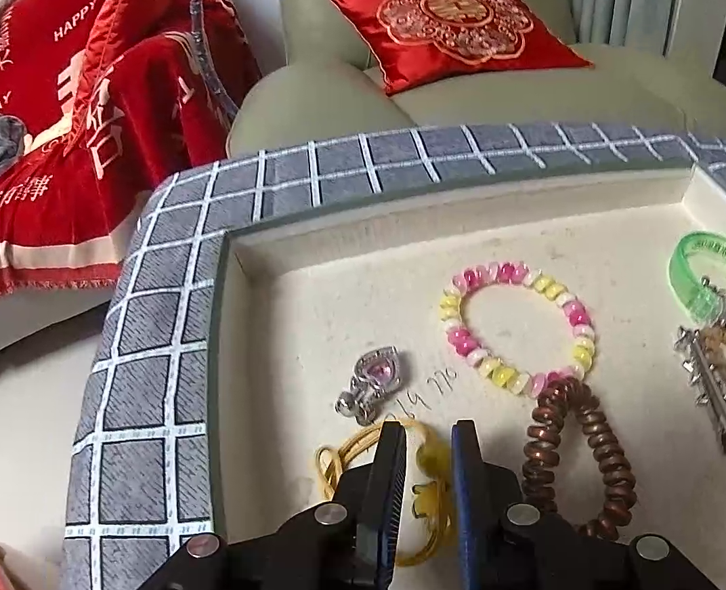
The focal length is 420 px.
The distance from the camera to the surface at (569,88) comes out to 22.7 inches.
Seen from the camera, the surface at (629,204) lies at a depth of 8.5 inches.
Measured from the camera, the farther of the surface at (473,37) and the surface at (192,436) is the surface at (473,37).
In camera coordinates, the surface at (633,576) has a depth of 2.0 inches.
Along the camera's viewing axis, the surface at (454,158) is 11.0 inches out.
